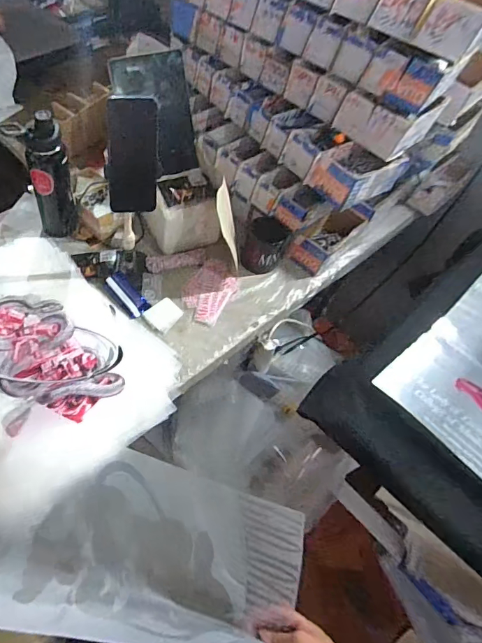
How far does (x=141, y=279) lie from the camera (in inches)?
35.03

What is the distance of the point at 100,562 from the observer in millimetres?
584

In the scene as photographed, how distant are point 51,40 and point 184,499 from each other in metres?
1.402

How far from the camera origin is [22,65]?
1.209 m

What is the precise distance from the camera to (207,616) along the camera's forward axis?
59.1 cm

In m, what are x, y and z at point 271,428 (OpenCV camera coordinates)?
(0.051, 0.251, 1.021)

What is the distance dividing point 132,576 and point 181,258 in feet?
2.069

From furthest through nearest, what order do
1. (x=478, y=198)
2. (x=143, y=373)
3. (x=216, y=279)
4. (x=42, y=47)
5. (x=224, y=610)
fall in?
(x=478, y=198)
(x=42, y=47)
(x=216, y=279)
(x=143, y=373)
(x=224, y=610)

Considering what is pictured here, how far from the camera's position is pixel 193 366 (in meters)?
0.827

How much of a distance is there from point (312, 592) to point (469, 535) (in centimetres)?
85.3

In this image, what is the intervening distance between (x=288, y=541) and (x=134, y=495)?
234mm

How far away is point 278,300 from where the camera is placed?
0.976 metres

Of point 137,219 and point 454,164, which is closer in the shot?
point 137,219

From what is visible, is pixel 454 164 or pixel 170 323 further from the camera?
pixel 454 164

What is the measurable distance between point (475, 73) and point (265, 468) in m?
1.062

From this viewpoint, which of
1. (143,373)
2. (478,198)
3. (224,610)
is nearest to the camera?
(224,610)

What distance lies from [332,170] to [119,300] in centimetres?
50.3

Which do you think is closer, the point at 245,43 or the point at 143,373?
the point at 143,373

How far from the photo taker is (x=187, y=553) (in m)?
0.619

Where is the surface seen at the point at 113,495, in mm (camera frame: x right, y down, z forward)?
(-208, 274, 631)

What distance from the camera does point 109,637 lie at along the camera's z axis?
46.1 cm

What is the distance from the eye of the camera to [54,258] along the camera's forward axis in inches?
35.15

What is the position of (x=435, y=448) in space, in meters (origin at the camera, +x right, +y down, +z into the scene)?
(0.270, 0.189, 0.701)
